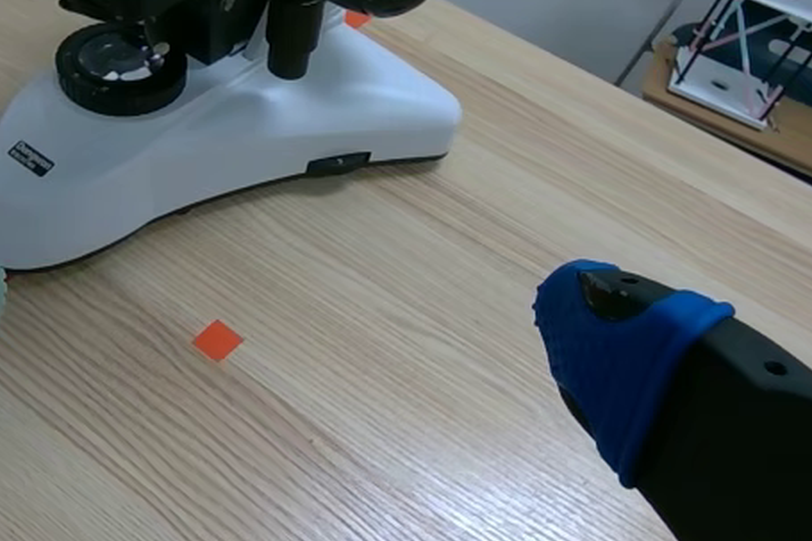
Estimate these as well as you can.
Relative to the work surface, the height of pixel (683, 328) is twenty-five centimetres.
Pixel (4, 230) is three centimetres above the work surface.
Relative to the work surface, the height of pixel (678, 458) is twenty-four centimetres.
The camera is thirty-one centimetres above the work surface.
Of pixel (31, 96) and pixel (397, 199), pixel (397, 199) is lower.
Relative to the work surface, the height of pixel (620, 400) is twenty-three centimetres.
